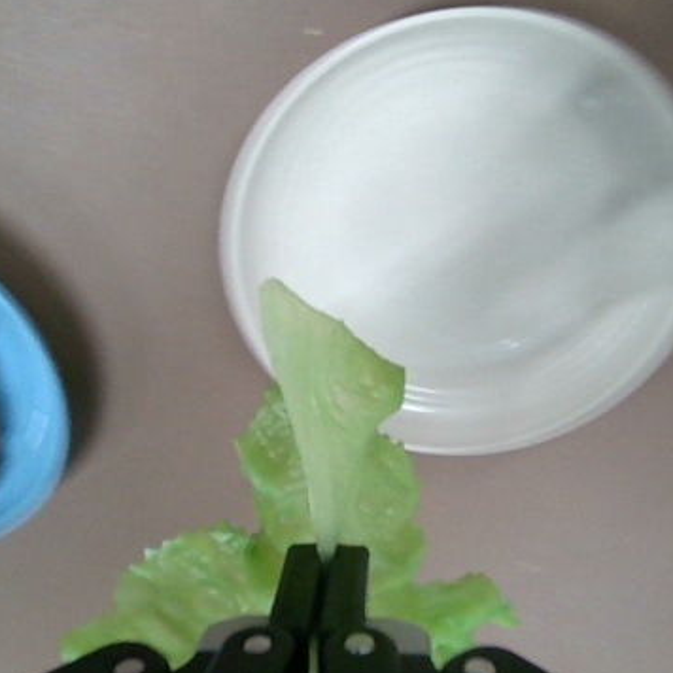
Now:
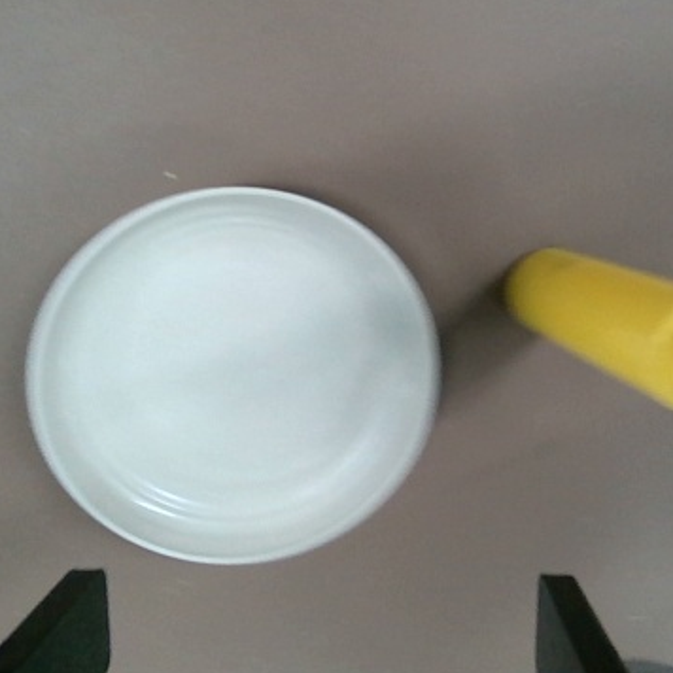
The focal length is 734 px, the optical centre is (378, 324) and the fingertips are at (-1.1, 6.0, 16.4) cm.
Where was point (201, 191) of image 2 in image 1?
[351, 43]
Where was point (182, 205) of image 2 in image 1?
[335, 68]
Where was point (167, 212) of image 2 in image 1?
[321, 82]
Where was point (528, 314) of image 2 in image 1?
out of view
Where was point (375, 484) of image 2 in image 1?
[650, 333]
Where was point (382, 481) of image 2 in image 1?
[659, 326]
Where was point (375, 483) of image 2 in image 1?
[650, 331]
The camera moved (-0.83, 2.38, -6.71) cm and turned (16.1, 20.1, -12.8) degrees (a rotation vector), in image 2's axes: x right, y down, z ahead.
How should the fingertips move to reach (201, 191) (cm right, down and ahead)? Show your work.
Match in image 1: (351, 43)
Lens distortion: small
With the camera's turn undone = (351, 43) rotated by (-16.1, -20.1, 12.8) degrees = (132, 224)
Shift in x = 132 − 201 = -69 px
Pixels from centre = 132 − 378 = -246 px
Depth = (focal length × move right − pixels from centre × move ahead) ÷ shift = (734 × (-0.83) − (-246) × (-6.71)) ÷ (-69) = (-609.22 − 1650.66) ÷ (-69) = -2259.88 ÷ (-69) = 32.8 cm
Right of the camera = (x − centre x) × depth ÷ focal length = (201 − 378) × 32.8 ÷ 734 = -7.9 cm
Down from the camera = (y − centre y) × depth ÷ focal length = (191 − 324) × 32.8 ÷ 734 = -5.9 cm
Offset = (right, down, depth) − fingertips = (-7.9, -5.9, 32.8) − (-1.1, 6.0, 16.4) = (-6.8, -11.9, 16.4) cm
Is that point where the fingertips would close? no
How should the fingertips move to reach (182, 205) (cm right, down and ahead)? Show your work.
Match in image 1: (335, 68)
Lens distortion: small
With the camera's turn undone = (335, 68) rotated by (-16.1, -20.1, 12.8) degrees = (109, 242)
Shift in x = 109 − 182 = -73 px
Pixels from centre = 109 − 378 = -269 px
Depth = (focal length × move right − pixels from centre × move ahead) ÷ shift = (734 × (-0.83) − (-269) × (-6.71)) ÷ (-73) = (-609.22 − 1804.99) ÷ (-73) = -2414.21 ÷ (-73) = 33.1 cm
Right of the camera = (x − centre x) × depth ÷ focal length = (182 − 378) × 33.1 ÷ 734 = -8.8 cm
Down from the camera = (y − centre y) × depth ÷ focal length = (205 − 324) × 33.1 ÷ 734 = -5.4 cm
Offset = (right, down, depth) − fingertips = (-8.8, -5.4, 33.1) − (-1.1, 6.0, 16.4) = (-7.7, -11.4, 16.7) cm
Is that point where the fingertips would close? no
